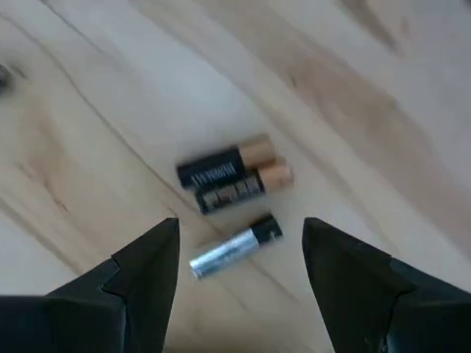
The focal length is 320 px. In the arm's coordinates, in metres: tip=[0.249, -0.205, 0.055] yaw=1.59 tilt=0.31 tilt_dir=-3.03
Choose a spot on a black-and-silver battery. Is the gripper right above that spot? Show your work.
Black-and-silver battery: pixel (263, 231)
Going straight down, the gripper lands at: (235, 207)
Error right in the picture ≈ 0.015 m
Error up in the picture ≈ -0.012 m
Picture right, in the arm's axes = (cos(yaw), sin(yaw)) = (cos(1.59), sin(1.59)) = (-0.019, 1.000)
Picture up, in the arm's axes = (-sin(yaw), cos(yaw)) = (-1.000, -0.019)
Move = error right · picture right + error up · picture up = 0.015 · (-0.019, 1.000) + (-0.012) · (-1.000, -0.019) = (0.012, 0.015) m
Goal = tip + move = (0.249, -0.205) + (0.012, 0.015) = (0.261, -0.190) m
Length of the move = √(0.012² + 0.015²) = 0.019 m
Lined up (within 0.02 m)? 0.019 < 0.02, so yes
